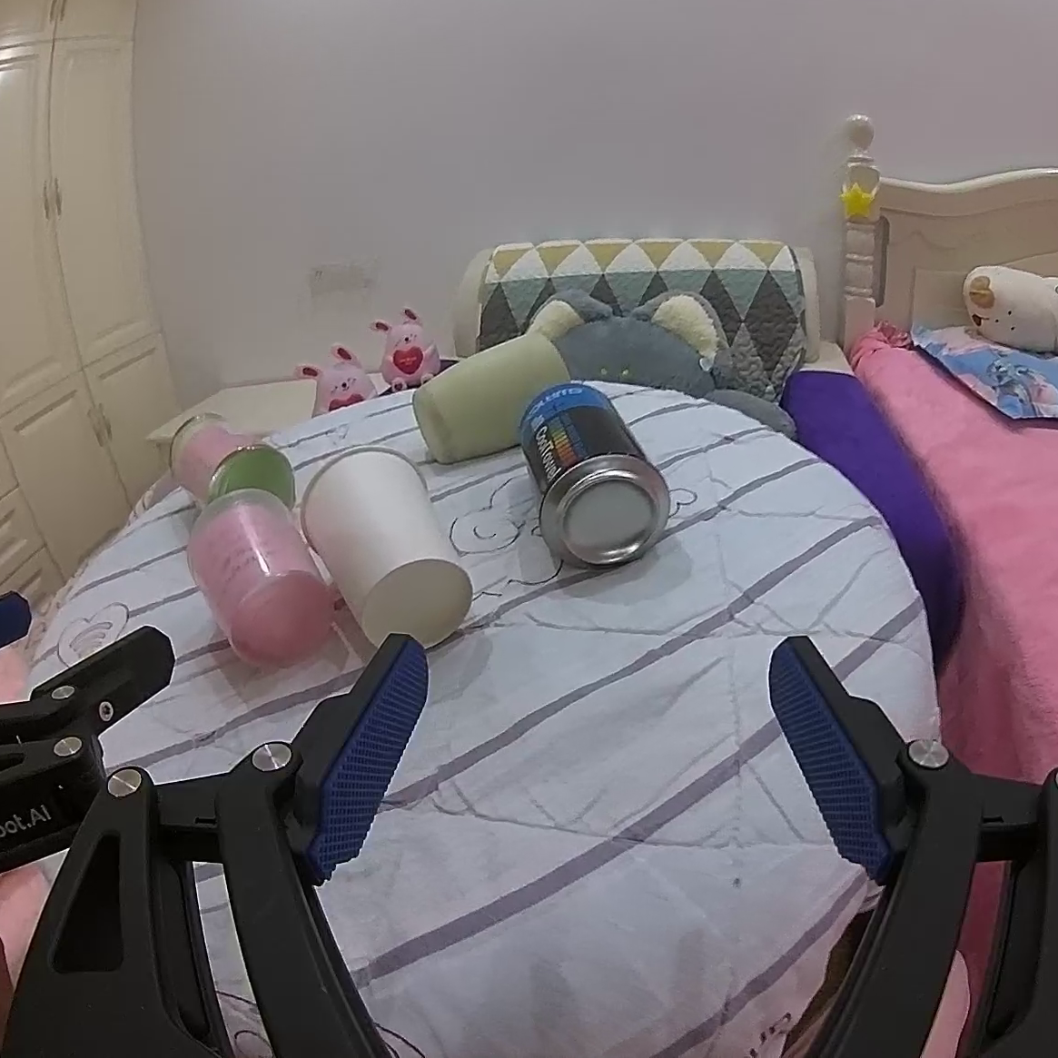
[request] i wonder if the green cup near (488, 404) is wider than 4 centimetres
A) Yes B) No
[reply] A) Yes
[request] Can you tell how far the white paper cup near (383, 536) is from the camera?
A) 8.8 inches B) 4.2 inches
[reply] A) 8.8 inches
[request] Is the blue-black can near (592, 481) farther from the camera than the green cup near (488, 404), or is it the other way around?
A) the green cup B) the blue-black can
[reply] A) the green cup
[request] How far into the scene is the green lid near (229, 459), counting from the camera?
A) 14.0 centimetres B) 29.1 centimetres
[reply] B) 29.1 centimetres
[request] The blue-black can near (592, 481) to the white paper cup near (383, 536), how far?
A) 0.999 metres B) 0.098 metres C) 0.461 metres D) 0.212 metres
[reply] B) 0.098 metres
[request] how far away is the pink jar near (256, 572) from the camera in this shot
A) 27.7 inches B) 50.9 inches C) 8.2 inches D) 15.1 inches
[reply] C) 8.2 inches
